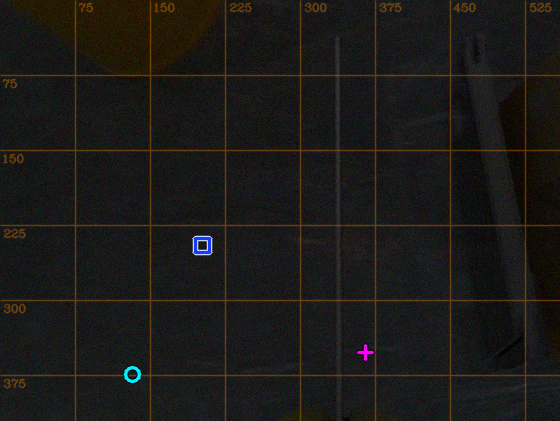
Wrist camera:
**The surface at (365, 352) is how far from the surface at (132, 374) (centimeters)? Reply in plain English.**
The surface at (132, 374) and the surface at (365, 352) sit about 10.8 centimeters from each other.

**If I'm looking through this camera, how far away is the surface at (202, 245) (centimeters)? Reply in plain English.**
In camera coordinates, the surface at (202, 245) has a depth of 28.3 centimeters.

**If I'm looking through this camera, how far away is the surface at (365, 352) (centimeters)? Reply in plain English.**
From the lens, the surface at (365, 352) is about 23.2 centimeters away.

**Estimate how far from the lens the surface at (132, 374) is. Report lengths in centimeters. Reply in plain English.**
The surface at (132, 374) lies at roughly 28.2 centimeters from the camera.

